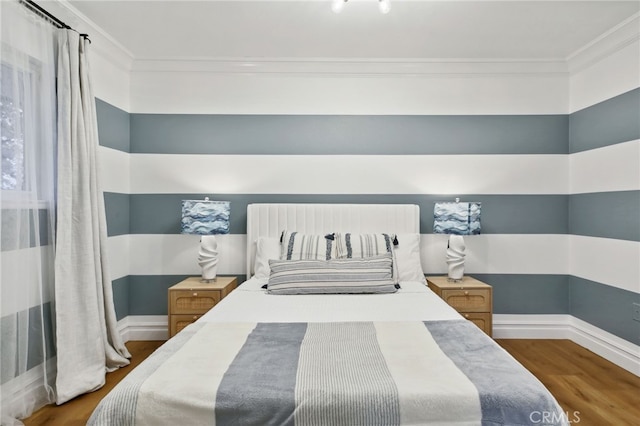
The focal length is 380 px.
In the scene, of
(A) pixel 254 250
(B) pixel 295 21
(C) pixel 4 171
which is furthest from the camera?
(A) pixel 254 250

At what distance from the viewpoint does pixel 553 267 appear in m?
3.60

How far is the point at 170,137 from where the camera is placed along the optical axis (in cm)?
359

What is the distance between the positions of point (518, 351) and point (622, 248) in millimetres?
1171

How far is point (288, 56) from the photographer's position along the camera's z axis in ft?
11.4

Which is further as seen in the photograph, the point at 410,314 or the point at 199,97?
the point at 199,97

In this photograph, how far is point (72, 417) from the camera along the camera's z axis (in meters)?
2.22

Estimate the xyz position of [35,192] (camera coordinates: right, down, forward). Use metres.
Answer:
(-1.74, -0.13, 2.30)

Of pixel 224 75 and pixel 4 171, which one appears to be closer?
pixel 4 171

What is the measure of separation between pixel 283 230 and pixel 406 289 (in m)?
1.22

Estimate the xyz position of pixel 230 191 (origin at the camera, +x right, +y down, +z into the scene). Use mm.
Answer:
(-855, -205, 3600)

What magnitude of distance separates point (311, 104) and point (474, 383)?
9.33ft

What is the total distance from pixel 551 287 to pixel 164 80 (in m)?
4.18

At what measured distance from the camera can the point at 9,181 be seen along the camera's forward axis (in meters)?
2.13

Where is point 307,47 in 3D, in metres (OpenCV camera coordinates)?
(-0.11, -1.44, 3.28)

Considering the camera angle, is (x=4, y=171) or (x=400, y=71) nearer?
(x=4, y=171)

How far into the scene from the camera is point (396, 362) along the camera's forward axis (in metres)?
1.57

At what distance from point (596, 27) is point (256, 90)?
2.83 metres

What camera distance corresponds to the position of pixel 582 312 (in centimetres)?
342

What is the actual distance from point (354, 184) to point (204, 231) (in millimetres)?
1436

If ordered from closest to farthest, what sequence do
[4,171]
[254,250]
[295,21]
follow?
[4,171]
[295,21]
[254,250]

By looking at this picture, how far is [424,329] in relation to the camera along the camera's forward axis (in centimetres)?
198

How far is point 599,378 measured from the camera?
8.97ft
